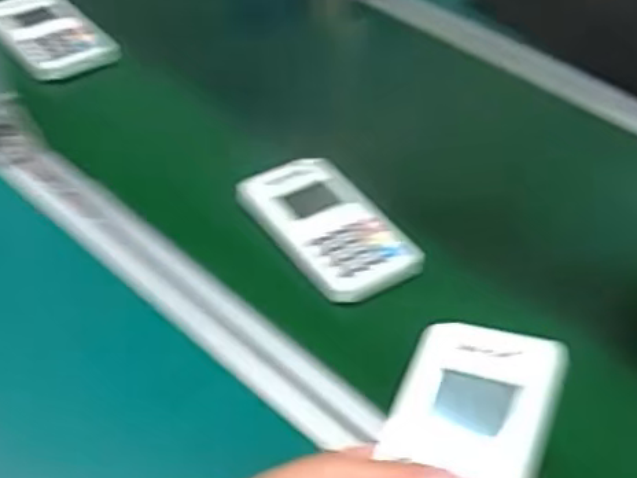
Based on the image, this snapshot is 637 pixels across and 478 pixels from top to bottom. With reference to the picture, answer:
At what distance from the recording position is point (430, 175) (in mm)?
990

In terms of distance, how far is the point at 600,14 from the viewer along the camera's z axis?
0.96m

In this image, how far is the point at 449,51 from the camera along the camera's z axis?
3.058 feet

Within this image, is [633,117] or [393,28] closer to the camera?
[633,117]

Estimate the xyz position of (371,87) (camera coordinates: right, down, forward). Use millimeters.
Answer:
(64, -184, 1021)

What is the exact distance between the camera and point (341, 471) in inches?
15.96

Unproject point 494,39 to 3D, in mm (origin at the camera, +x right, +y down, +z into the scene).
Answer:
(189, -213, 900)

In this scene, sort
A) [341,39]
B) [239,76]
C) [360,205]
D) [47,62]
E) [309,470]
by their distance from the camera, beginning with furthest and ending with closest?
[239,76], [341,39], [47,62], [360,205], [309,470]

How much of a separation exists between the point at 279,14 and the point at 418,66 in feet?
0.67

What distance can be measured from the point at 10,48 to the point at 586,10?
629 mm

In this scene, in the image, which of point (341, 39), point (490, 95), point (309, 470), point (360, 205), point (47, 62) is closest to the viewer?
point (309, 470)

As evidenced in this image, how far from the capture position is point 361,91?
1.03 metres

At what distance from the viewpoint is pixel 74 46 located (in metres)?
0.83

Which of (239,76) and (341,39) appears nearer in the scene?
(341,39)

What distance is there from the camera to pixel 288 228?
631 millimetres

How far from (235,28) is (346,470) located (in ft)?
2.70

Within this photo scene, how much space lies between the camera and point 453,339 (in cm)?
45.7

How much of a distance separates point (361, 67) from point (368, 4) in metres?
0.08

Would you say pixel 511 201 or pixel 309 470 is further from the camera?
pixel 511 201

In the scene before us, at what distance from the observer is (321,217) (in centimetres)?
63.8

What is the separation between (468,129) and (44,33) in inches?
18.22

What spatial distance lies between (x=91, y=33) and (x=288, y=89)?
309 millimetres

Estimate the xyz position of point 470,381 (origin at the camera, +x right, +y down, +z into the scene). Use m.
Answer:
(0.082, 0.077, 0.444)
